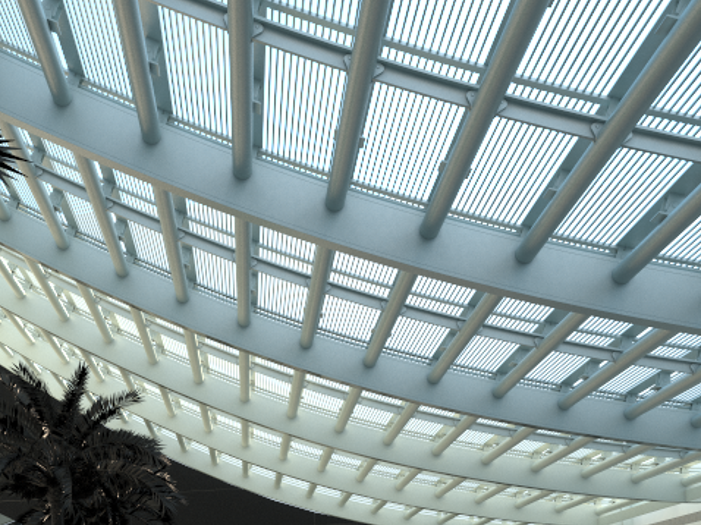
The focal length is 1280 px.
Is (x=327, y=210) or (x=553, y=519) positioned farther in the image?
(x=553, y=519)

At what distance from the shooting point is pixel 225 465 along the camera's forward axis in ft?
119

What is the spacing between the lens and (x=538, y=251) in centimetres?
1254

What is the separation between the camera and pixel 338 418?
83.0ft

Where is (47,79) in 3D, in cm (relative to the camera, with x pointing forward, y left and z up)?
(1239, 285, 169)

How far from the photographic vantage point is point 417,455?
963 inches

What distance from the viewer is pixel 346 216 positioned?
42.1 feet

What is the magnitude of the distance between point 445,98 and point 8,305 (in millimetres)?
16444

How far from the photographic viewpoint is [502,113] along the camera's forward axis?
10070 mm

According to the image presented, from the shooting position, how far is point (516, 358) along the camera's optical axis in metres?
17.3

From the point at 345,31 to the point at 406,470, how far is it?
60.5 feet

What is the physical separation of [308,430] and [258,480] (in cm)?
1221

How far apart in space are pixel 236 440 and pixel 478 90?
70.7 ft

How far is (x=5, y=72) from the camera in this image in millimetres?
12981

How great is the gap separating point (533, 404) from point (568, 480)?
21.1ft

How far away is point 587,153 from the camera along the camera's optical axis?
10.3 metres

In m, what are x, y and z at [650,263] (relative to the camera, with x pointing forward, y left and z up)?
(13.05, -2.92, -0.04)

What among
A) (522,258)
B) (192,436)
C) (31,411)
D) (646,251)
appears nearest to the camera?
(646,251)

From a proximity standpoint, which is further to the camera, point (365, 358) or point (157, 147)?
point (365, 358)

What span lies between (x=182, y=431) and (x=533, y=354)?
1571cm

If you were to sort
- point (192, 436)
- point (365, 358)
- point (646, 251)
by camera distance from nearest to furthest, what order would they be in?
point (646, 251) < point (365, 358) < point (192, 436)

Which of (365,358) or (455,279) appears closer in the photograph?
(455,279)

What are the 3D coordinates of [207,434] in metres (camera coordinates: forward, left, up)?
(30.32, 3.40, -4.06)
